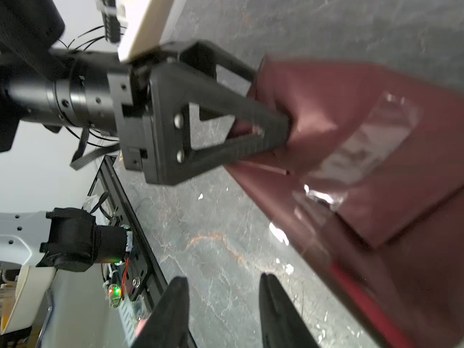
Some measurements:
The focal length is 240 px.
How far from the camera would you say the paper located at 426,158 is?
Options: 9.0 centimetres | 13.0 centimetres
9.0 centimetres
What left-right and up-down translation of the end effector aligns it with the paper located at 426,158, leaving depth alone?
Options: left by 7.6 centimetres; up by 4.5 centimetres | right by 7.6 centimetres; up by 4.5 centimetres | left by 7.6 centimetres; down by 4.5 centimetres | right by 7.6 centimetres; down by 4.5 centimetres
right by 7.6 centimetres; up by 4.5 centimetres
